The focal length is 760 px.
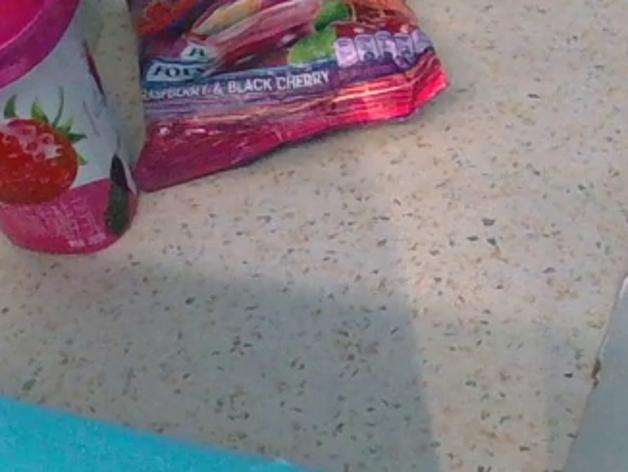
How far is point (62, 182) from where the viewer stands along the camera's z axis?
0.26 m

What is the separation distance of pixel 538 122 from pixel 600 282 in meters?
0.08

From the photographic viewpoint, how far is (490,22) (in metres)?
0.34

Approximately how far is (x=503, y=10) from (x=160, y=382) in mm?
226

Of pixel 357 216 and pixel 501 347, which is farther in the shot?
pixel 357 216

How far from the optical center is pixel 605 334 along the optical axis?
23.0cm

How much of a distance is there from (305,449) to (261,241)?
3.47 inches

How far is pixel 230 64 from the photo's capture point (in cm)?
30.3

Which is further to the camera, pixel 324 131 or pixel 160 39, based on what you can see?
pixel 160 39

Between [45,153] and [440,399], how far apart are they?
0.15 m

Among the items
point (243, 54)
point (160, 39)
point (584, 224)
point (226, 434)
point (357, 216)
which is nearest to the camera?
point (226, 434)

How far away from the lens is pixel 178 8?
1.136 ft

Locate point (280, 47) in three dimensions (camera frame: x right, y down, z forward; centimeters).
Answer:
(-1.3, -7.3, 30.1)

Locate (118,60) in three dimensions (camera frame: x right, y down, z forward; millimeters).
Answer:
(-96, -86, 382)

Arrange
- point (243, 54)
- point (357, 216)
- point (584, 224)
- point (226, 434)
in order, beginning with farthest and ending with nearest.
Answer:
point (243, 54), point (357, 216), point (584, 224), point (226, 434)

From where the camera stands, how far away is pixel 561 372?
0.736 ft

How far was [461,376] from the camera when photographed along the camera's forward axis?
0.754 feet

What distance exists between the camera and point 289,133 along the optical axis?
0.981ft

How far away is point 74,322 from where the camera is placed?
275 millimetres

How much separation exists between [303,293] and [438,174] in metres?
0.07

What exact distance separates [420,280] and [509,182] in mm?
54

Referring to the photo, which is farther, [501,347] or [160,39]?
[160,39]

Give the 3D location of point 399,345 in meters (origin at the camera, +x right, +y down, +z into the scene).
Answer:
(0.028, 0.036, 0.242)
